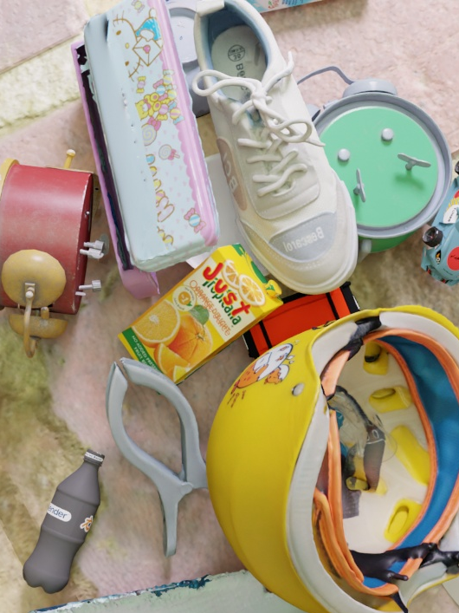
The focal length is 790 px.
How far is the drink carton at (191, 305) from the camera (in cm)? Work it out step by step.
Endpoints: (135, 359), (251, 259)
True span: about 11.9 cm
Apparent span = sqrt((251 - 135)^2 + (359 - 259)^2) = 153 px
Depth = focal length * true span / apparent span = 790 * 11.9 / 153 = 61.4 cm
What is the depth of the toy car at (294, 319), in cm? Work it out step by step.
Endpoints: (243, 338), (351, 290)
True span: about 9.6 cm
Apparent span = sqrt((351 - 243)^2 + (338 - 290)^2) = 118 px
Depth = focal length * true span / apparent span = 790 * 9.6 / 118 = 64.3 cm
